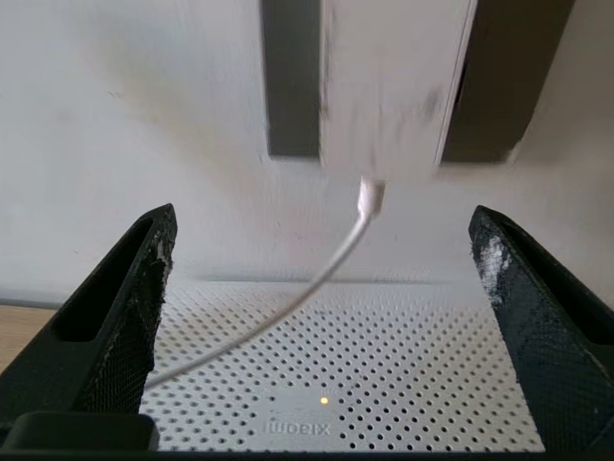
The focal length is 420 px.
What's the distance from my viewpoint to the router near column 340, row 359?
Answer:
around 18.4 cm
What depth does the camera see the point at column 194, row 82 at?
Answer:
around 15.7 cm
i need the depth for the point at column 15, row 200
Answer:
around 20.2 cm
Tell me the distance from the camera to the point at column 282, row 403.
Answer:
around 16.8 cm
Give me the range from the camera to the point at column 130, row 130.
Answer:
around 17.3 cm
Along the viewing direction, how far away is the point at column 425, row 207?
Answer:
around 17.8 cm
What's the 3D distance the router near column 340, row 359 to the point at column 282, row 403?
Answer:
around 3.3 cm
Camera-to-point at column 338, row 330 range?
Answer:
around 19.5 cm
